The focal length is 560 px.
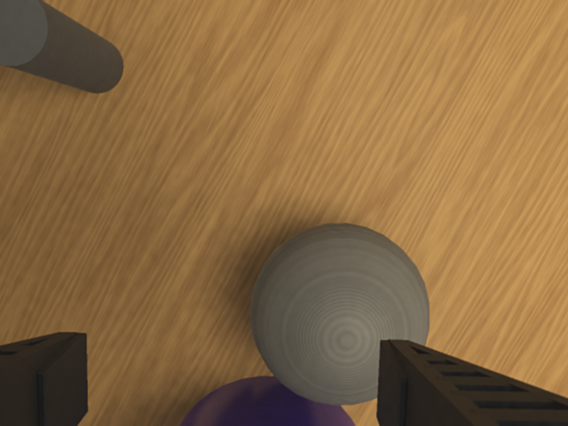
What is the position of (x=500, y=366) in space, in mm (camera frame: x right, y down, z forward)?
(96, 68, 244)

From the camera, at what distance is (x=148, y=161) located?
0.782 feet

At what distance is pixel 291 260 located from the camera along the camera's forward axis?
19.0 cm

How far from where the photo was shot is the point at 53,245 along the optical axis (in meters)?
0.24

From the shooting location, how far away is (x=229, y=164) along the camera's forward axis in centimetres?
23.8

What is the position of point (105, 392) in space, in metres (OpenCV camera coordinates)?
(-0.079, 0.080, 0.249)

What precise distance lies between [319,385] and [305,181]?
3.50 inches

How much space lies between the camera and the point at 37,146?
0.24m

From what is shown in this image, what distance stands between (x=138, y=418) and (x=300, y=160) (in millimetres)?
135

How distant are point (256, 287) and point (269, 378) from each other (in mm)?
63

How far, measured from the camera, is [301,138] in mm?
236

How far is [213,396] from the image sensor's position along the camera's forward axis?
24.1 centimetres

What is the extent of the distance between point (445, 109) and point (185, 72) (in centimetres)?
11.1

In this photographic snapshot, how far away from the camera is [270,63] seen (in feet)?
0.77
